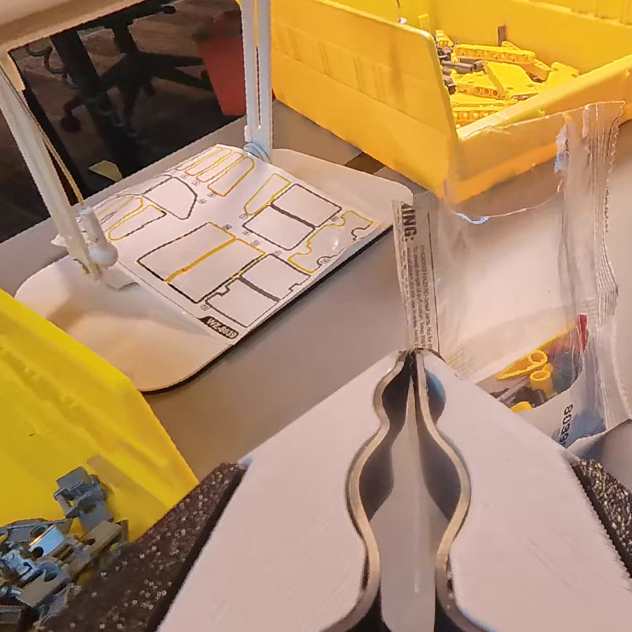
Camera distance of the sticker sheet at (x=238, y=247)? 369 millimetres
what depth is the surface at (x=615, y=188) at 356 millimetres
Depth of the surface at (x=325, y=342) from the viewer? 305 millimetres
How far from the camera would you say the surface at (x=64, y=90) is? 2826 millimetres
Nearer to camera: the surface at (x=19, y=279), or the surface at (x=130, y=576)? The surface at (x=130, y=576)
What's the camera depth reading for the surface at (x=77, y=522)? 249 millimetres
what is distance between the sticker sheet at (x=238, y=247) and the surface at (x=130, y=576) 302 millimetres
How far away does the surface at (x=151, y=189) sit from the point where this was shot? 415 millimetres
